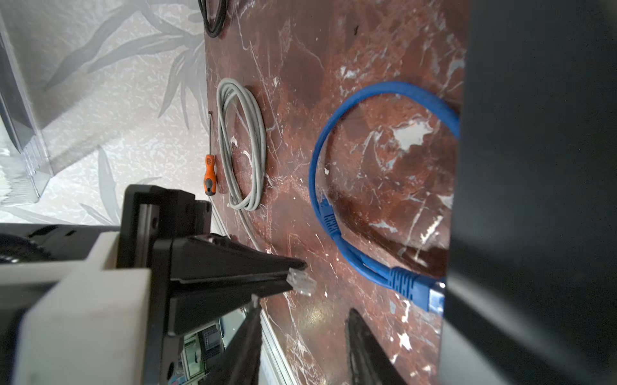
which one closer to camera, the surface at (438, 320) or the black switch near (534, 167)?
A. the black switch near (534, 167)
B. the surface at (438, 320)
A

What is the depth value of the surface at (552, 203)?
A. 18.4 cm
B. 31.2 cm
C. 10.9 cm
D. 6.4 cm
D

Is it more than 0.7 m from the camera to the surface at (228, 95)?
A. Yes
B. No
B

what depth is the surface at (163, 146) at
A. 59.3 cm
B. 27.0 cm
A

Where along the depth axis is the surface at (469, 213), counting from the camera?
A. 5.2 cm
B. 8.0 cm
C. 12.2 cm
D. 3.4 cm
B

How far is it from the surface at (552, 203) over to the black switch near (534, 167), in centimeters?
1.1 cm.

